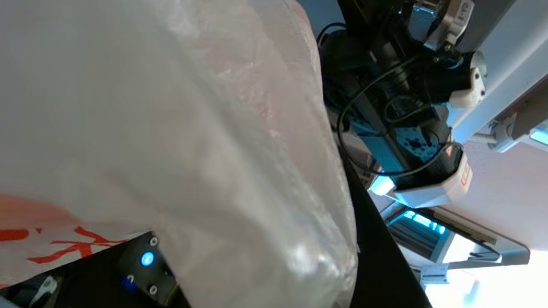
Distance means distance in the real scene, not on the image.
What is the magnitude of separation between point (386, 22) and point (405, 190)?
0.291 meters

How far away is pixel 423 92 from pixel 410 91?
0.052 ft

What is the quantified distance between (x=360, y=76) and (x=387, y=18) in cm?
6.9

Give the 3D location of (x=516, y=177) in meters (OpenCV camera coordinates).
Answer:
(0.974, 0.095, 1.322)

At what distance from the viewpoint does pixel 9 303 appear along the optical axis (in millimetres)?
485

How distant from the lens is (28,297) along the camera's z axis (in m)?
0.511

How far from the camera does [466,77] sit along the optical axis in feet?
1.102

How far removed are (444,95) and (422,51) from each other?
5.2 centimetres

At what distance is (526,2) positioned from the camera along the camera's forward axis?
0.400m

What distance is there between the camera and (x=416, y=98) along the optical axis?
1.266ft

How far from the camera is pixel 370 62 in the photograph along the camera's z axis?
1.188 ft

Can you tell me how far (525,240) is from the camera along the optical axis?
62.91 inches

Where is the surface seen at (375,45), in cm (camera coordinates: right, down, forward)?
(10.5, -11.2, 35.0)

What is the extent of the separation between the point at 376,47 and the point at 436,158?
0.198 meters

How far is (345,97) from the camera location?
0.426 meters

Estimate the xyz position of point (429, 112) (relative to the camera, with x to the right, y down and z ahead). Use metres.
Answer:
(0.184, -0.049, 0.398)

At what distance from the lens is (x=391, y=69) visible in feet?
1.188
